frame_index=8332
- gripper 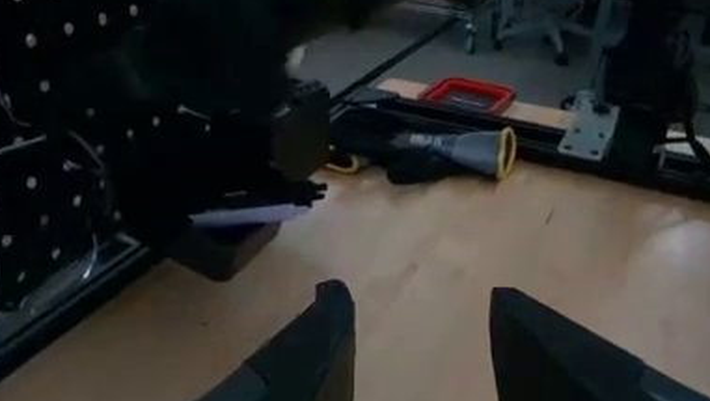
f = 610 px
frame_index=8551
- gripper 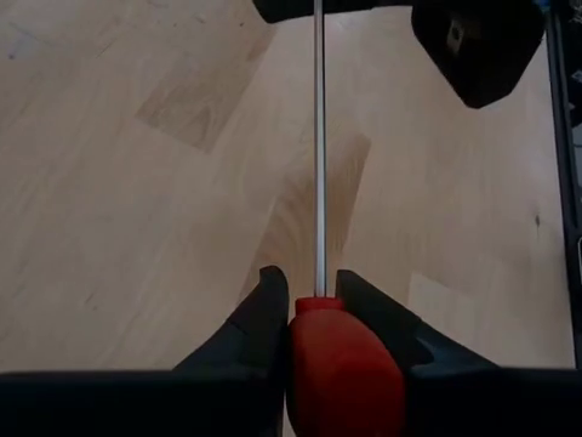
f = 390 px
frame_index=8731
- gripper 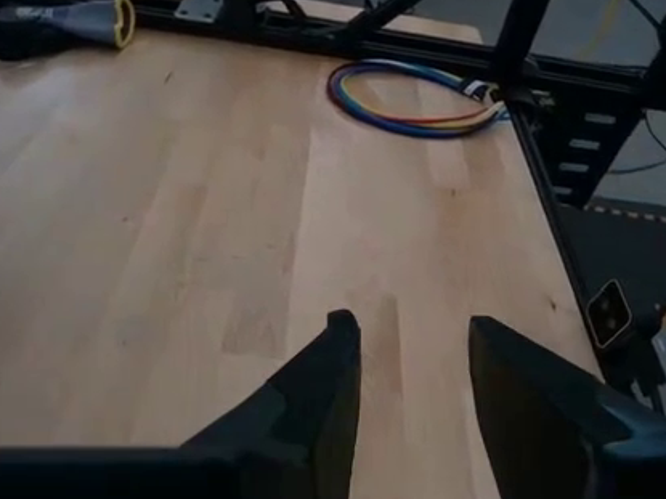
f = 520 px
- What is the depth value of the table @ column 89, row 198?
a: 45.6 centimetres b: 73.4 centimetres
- a
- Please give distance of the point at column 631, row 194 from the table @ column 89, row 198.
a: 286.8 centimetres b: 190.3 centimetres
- b
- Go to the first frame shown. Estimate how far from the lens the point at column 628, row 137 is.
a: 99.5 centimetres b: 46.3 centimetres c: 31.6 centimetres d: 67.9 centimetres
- d
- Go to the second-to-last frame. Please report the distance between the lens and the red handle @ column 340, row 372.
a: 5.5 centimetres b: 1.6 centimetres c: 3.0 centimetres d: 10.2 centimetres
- a
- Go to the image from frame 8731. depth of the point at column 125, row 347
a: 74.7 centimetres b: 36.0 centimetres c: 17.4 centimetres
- b
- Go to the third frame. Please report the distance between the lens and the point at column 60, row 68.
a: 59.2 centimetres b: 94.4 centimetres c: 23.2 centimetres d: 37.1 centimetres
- a
